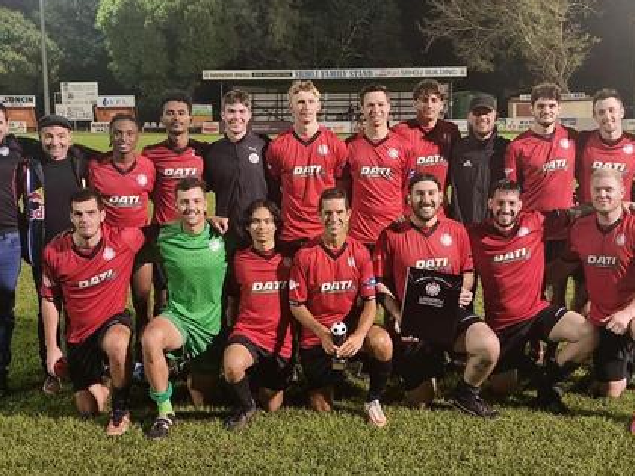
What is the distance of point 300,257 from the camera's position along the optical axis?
15.1ft

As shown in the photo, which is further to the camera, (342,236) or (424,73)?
(424,73)

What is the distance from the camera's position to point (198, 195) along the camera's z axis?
4.64m

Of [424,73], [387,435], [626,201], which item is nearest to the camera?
[387,435]

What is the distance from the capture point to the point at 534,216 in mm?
4926

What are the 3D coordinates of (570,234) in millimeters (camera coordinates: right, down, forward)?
(1662, -20, 4865)

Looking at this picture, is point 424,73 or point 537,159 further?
point 424,73

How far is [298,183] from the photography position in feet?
17.8

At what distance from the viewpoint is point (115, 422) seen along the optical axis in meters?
4.44

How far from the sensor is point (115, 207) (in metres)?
5.32

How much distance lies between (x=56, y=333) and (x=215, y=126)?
1249 inches

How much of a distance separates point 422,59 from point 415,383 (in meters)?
49.5

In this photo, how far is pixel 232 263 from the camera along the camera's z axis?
4.82 metres

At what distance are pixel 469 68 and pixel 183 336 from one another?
43046 millimetres

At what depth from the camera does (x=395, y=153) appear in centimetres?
549

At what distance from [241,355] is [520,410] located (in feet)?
5.73

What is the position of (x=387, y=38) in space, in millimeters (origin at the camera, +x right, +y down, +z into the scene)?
(4643, -13157, 49131)

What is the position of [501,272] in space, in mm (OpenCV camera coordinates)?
(1187, 224, 4807)

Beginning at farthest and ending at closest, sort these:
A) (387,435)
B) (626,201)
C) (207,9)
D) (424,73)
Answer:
(207,9) > (424,73) > (626,201) > (387,435)

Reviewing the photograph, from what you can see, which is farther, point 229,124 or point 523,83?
point 523,83

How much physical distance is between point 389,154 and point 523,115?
109 feet

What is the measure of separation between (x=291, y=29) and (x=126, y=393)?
146 ft

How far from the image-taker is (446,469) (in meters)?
3.84
